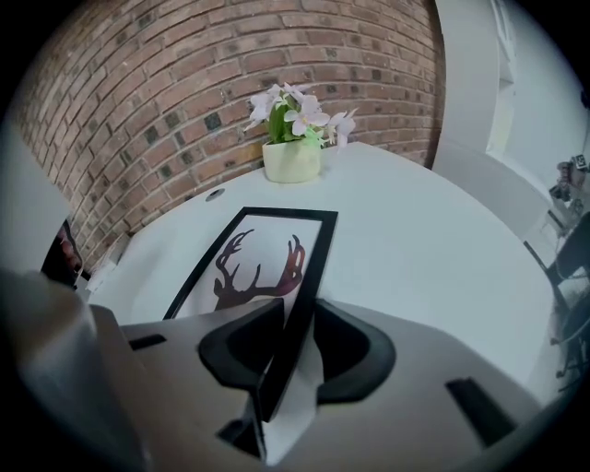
Would you say the flower pot at 292,158 or the small round grommet at 215,194 is farther from the camera?
the small round grommet

In this picture, how far from the camera is point 247,225?
0.209 metres

What's the as-the-crow-flies distance from the small round grommet at 215,194 to the flower pot at 292,158?
0.236 metres

